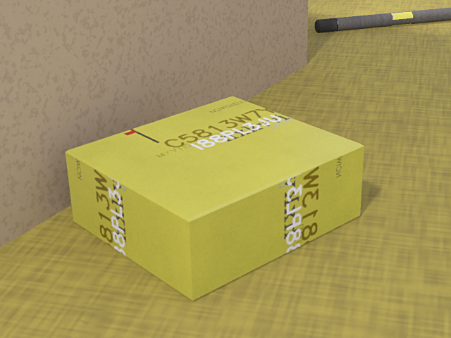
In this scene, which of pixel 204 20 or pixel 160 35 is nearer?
pixel 160 35

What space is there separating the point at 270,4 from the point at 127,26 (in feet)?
0.39

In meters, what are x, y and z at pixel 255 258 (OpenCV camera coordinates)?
(0.010, 0.030, 0.270)

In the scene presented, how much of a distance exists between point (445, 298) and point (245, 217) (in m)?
0.07

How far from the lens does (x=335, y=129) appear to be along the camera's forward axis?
38.2cm

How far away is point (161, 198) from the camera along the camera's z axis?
0.26 metres

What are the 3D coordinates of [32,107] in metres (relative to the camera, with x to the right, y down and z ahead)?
(-0.069, -0.022, 0.289)

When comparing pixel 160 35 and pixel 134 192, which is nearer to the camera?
pixel 134 192

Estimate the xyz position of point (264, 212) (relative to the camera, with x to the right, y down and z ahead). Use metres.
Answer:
(0.013, 0.014, 0.266)

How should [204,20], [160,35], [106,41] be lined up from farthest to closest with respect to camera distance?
[204,20]
[160,35]
[106,41]

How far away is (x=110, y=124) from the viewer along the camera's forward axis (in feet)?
1.08

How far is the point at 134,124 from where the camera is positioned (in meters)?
0.34

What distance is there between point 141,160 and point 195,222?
0.153 ft

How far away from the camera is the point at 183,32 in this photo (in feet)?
1.18

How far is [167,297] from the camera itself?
0.851 feet

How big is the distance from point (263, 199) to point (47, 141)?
0.09 m

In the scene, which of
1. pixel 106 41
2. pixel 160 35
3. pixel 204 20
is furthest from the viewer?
pixel 204 20

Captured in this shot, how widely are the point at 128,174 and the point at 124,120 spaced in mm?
67

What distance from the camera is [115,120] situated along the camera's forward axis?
330mm

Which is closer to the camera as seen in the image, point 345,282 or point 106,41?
point 345,282

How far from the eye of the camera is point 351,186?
0.29 metres

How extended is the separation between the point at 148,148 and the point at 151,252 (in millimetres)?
43

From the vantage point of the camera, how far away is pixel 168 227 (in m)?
0.25
